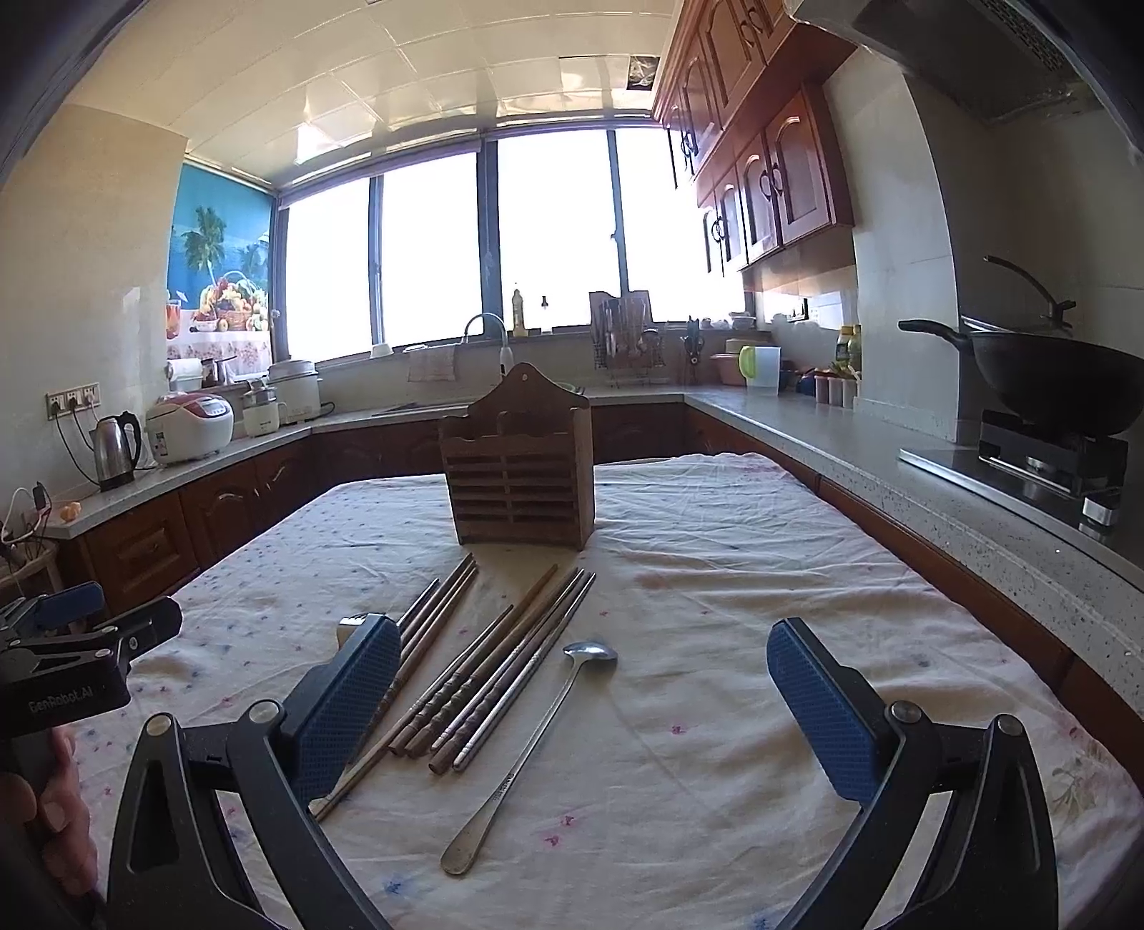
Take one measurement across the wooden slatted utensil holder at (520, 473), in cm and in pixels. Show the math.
Physical size ≈ 19.3 cm
Edge pixels: (514, 366), (518, 544)
Apparent size = √((518 - 514)² + (544 - 366)²) = 178 px
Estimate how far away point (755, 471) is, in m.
0.65
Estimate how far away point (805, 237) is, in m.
0.91
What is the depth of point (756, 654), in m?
0.25
